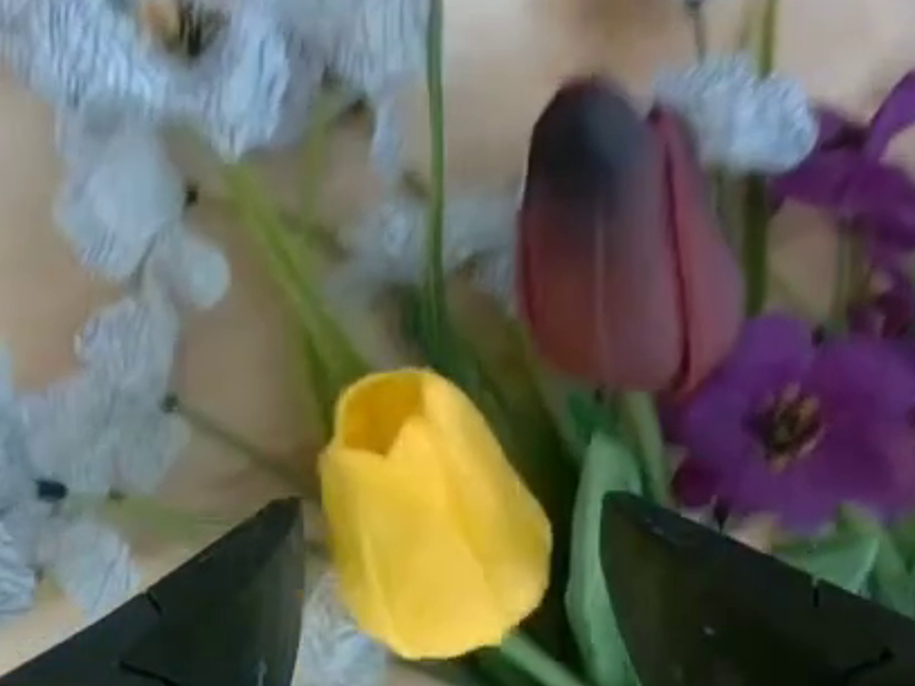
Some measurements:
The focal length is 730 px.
**I'd like to know the width of the dark red tulip @ (612, 235). (Unit: centimetres) No need to be exact. Tell me briefly.**
Something like 3 centimetres.

**what is distance of the yellow tulip @ (421, 507) to the camera
(Unit: centimetres) No need to be exact. Tell me briefly.**
The depth is 10 centimetres.

